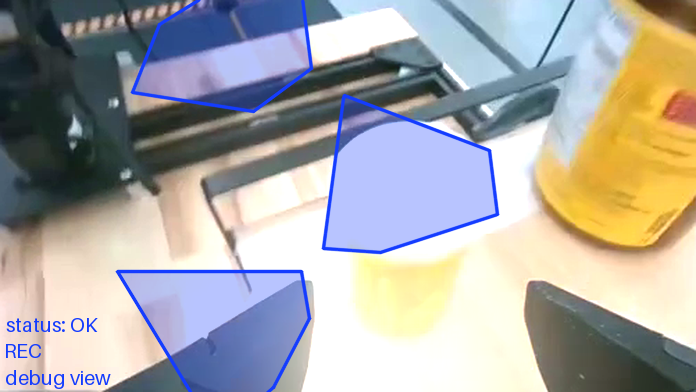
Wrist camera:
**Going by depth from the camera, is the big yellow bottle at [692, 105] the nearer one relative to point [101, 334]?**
Yes.

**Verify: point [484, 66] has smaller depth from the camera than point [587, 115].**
No.

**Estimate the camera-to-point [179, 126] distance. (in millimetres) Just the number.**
461

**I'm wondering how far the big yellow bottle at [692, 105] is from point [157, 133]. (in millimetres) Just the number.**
438

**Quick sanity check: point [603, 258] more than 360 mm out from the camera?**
No.

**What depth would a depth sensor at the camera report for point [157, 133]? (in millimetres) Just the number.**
455

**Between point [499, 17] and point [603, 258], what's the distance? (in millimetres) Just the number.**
2429

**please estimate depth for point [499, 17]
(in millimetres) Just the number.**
2311

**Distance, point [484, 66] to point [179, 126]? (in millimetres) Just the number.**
1840

